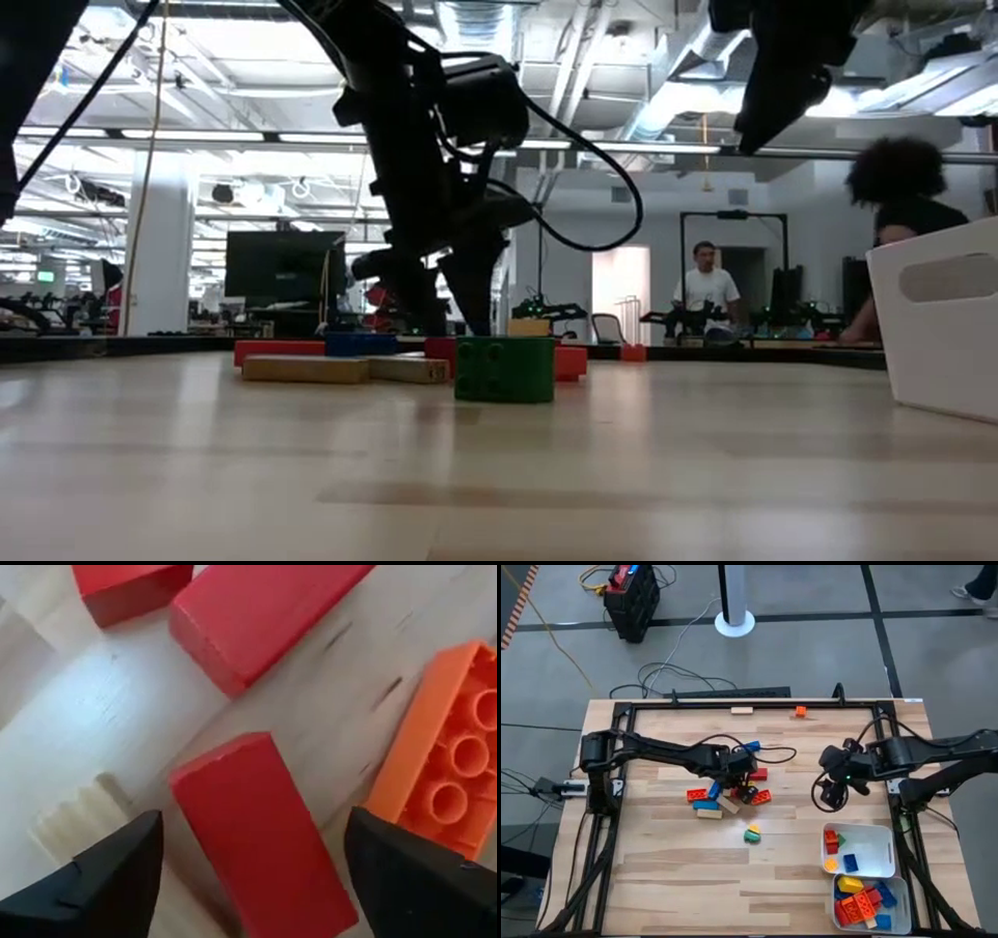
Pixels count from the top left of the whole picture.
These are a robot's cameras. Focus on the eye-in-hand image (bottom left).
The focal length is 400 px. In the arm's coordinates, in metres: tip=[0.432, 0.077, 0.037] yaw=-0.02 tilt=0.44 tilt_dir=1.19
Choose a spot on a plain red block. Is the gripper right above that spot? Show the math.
Plain red block: at (262, 842)
Where the gripper would land: (252, 830)
Error right in the picture ≈ 0.001 m
Error up in the picture ≈ -0.003 m
Picture right, in the arm's axes = (cos(yaw), sin(yaw)) = (cos(-0.02), sin(-0.02)) = (1.000, -0.020)
Picture up, in the arm's axes = (-sin(yaw), cos(yaw)) = (0.020, 1.000)
Move = error right × picture right + error up × picture up = 0.001 × (1.000, -0.020) + (-0.003) × (0.020, 1.000) = (0.001, -0.003) m
Goal = tip + move = (0.432, 0.077) + (0.001, -0.003) = (0.433, 0.074) m
Distance to move = √(0.001² + (-0.003)²) = 0.003 m
Lined up (within 0.02 m)? 0.003 < 0.02, so yes
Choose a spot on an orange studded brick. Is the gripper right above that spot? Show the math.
Orange studded brick: at (458, 746)
Where the gripper would land: (252, 830)
Error right in the picture ≈ 0.068 m
Error up in the picture ≈ 0.024 m
Picture right, in the arm's axes = (cos(yaw), sin(yaw)) = (cos(-0.02), sin(-0.02)) = (1.000, -0.020)
Picture up, in the arm's axes = (-sin(yaw), cos(yaw)) = (0.020, 1.000)
Move = error right × picture right + error up × picture up = 0.068 × (1.000, -0.020) + 0.024 × (0.020, 1.000) = (0.068, 0.023) m
Goal = tip + move = (0.432, 0.077) + (0.068, 0.023) = (0.500, 0.100) m
Distance to move = √(0.068² + 0.023²) = 0.072 m
Lined up (within 0.02 m)? 0.072 ≥ 0.02, so no
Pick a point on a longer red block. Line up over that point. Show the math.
Longer red block: at (280, 591)
Where the gripper would land: (252, 830)
Error right in the picture ≈ 0.005 m
Error up in the picture ≈ 0.062 m
Picture right, in the arm's axes = (cos(yaw), sin(yaw)) = (cos(-0.02), sin(-0.02)) = (1.000, -0.020)
Picture up, in the arm's axes = (-sin(yaw), cos(yaw)) = (0.020, 1.000)
Move = error right × picture right + error up × picture up = 0.005 × (1.000, -0.020) + 0.062 × (0.020, 1.000) = (0.006, 0.062) m
Goal = tip + move = (0.432, 0.077) + (0.006, 0.062) = (0.438, 0.139) m
Distance to move = √(0.006² + 0.062²) = 0.062 m
Lined up before moving (within 0.02 m)? 0.062 ≥ 0.02, so no
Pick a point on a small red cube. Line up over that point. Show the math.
Small red cube: at (126, 571)
Where the gripper would land: (252, 830)
Error right in the picture ≈ -0.035 m
Error up in the picture ≈ 0.070 m
Picture right, in the arm's axes = (cos(yaw), sin(yaw)) = (cos(-0.02), sin(-0.02)) = (1.000, -0.020)
Picture up, in the arm's axes = (-sin(yaw), cos(yaw)) = (0.020, 1.000)
Move = error right × picture right + error up × picture up = -0.035 × (1.000, -0.020) + 0.070 × (0.020, 1.000) = (-0.034, 0.071) m
Goal = tip + move = (0.432, 0.077) + (-0.034, 0.071) = (0.398, 0.148) m
Distance to move = √((-0.034)² + 0.071²) = 0.079 m
Lined up before moving (within 0.02 m)? 0.079 ≥ 0.02, so no
